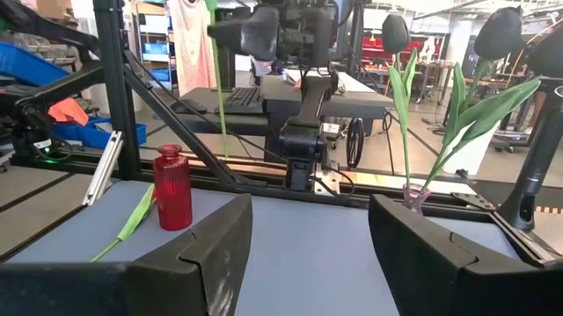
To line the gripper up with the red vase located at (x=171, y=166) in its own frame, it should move 0.181 m to the left and 0.102 m down.
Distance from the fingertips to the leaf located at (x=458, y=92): 0.287 m.
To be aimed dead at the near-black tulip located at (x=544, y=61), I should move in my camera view up.
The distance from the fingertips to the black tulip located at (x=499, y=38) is 0.266 m.
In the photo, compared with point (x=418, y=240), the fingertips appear higher.
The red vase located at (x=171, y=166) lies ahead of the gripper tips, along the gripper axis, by 0.294 m.
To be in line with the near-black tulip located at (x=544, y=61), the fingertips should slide 0.224 m to the right.
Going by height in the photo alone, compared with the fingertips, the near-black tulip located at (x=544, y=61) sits higher.
